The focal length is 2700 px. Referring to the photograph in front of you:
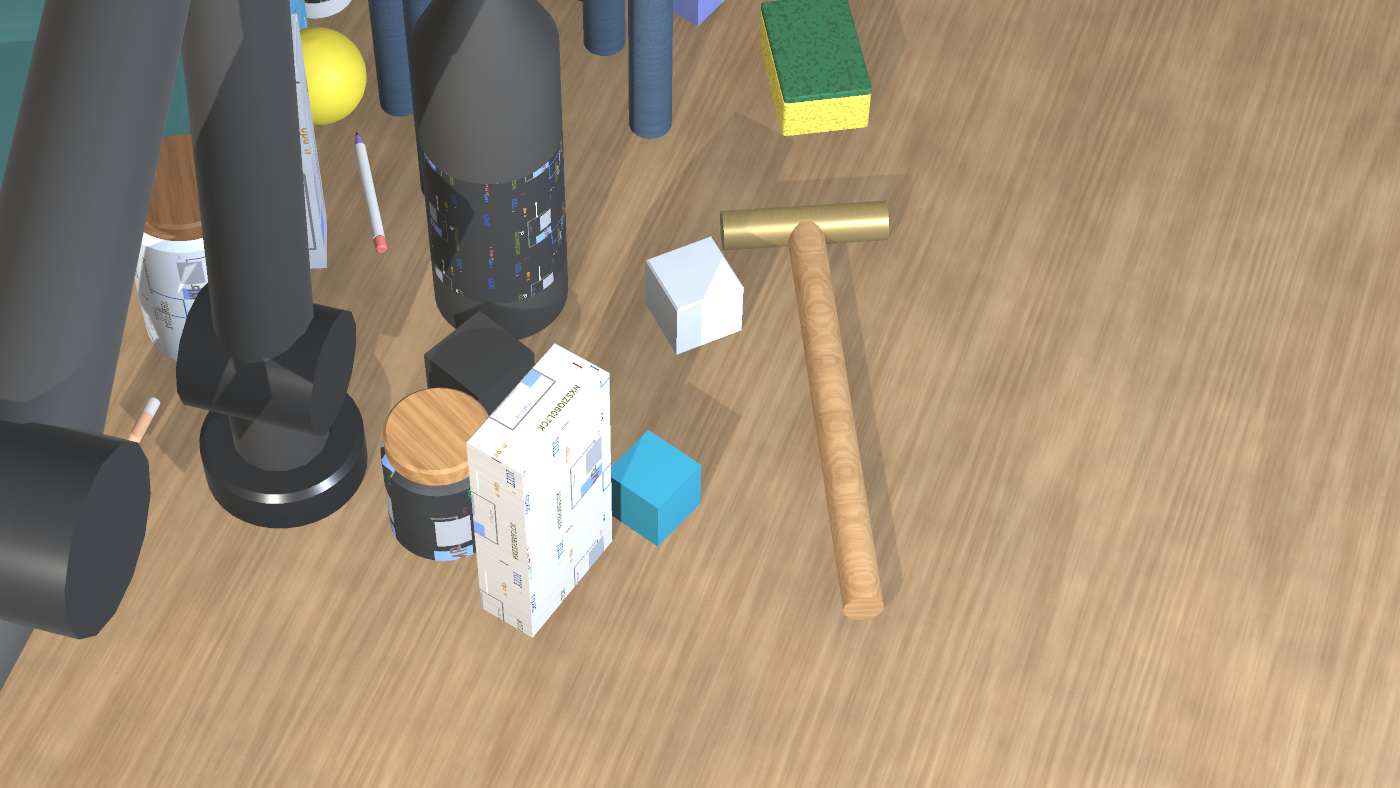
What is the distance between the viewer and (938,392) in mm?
1732

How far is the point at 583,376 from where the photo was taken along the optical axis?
1.519 metres

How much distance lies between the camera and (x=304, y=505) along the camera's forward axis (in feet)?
5.387

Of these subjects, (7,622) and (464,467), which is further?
(464,467)

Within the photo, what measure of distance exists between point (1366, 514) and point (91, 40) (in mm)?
908

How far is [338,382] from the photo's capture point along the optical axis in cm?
161.0

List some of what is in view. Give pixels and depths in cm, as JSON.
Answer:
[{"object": "block", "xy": [654, 488], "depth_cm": 163.3}, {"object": "box", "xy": [542, 488], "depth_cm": 151.6}]

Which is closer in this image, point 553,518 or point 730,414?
point 553,518

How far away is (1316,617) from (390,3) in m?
0.713

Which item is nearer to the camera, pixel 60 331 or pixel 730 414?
pixel 60 331

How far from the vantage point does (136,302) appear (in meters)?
1.765

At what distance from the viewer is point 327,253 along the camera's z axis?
1.793 metres

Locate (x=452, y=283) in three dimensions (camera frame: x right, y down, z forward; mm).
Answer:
(-158, -70, 1718)

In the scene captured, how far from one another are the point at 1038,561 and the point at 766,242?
0.292 metres

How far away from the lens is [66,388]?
1.026 metres

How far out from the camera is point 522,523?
152.0cm

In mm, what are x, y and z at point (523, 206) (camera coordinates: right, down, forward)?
(-108, -115, 1651)

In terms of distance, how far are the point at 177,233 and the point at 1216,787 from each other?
2.290 ft
